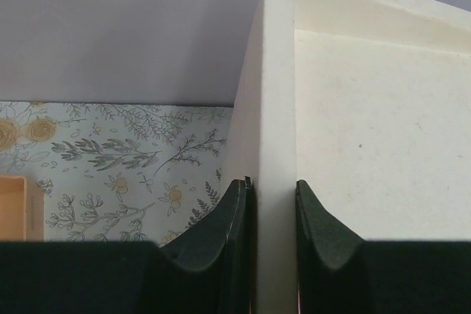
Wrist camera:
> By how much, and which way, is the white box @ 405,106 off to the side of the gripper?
7.1 cm to the right
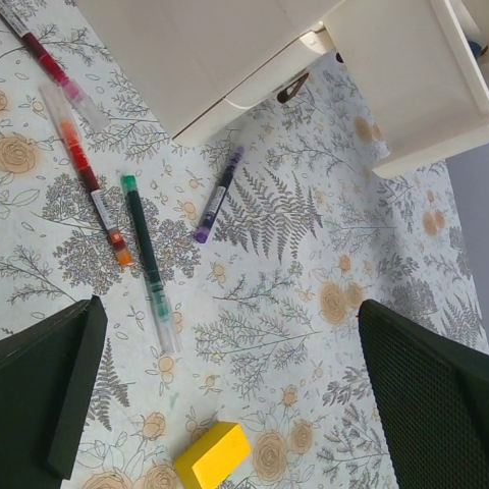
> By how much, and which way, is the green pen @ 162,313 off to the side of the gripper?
5.3 cm to the left
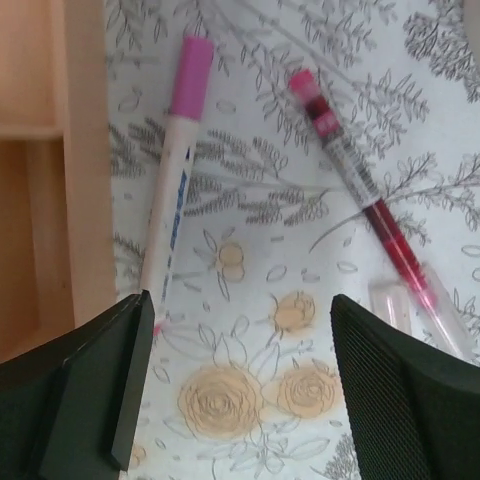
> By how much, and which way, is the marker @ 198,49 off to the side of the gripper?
1.6 cm to the left
